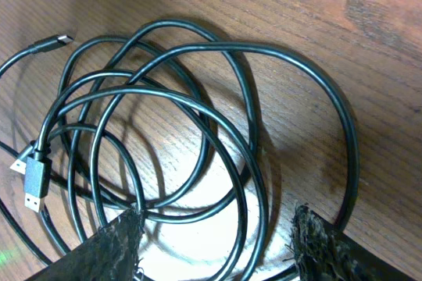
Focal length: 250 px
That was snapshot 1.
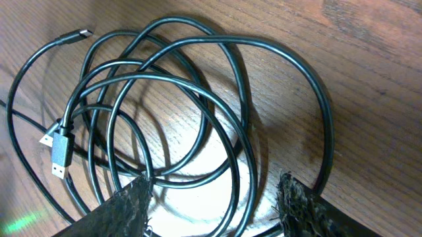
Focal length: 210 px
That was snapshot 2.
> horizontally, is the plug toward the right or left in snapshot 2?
left
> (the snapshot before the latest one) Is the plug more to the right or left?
left
